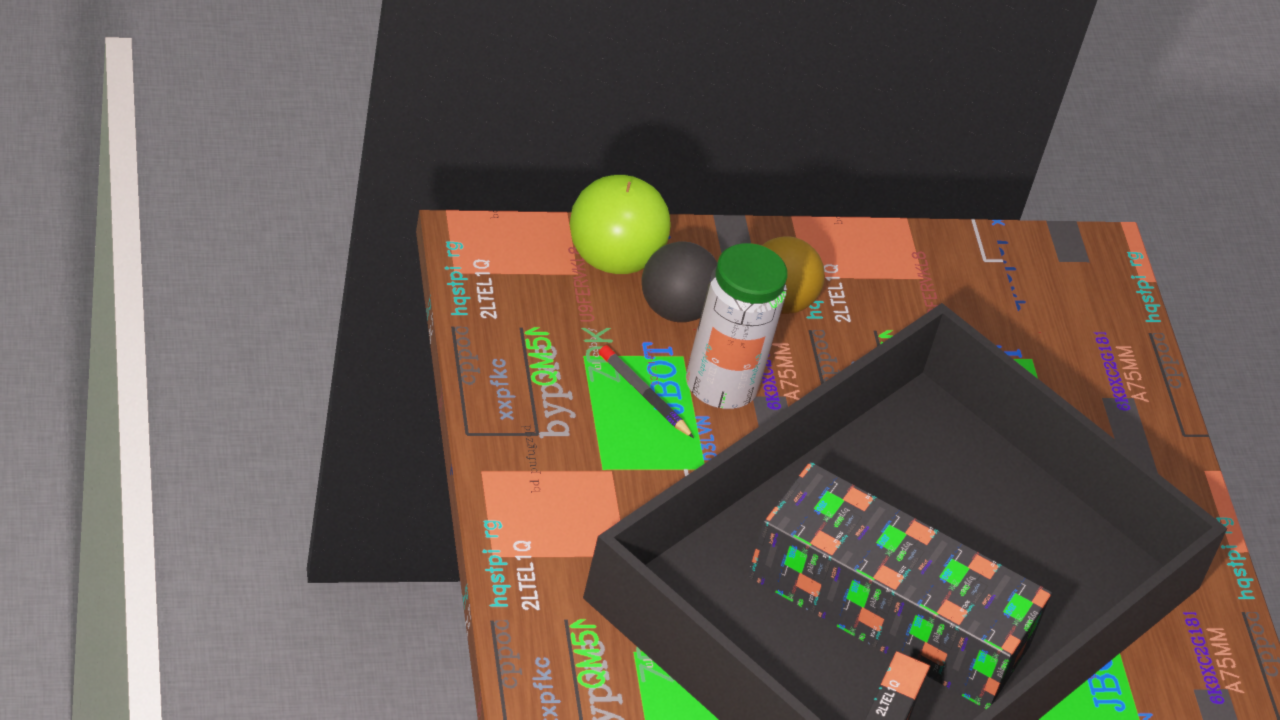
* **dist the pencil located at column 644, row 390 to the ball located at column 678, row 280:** 0.10 m
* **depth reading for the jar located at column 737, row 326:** 2.45 m
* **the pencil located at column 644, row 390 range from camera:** 2.51 m
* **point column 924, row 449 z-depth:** 2.53 m
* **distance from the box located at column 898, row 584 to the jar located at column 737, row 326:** 0.25 m
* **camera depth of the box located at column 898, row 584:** 2.33 m
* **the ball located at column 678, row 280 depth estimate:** 2.53 m
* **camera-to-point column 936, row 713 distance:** 2.34 m
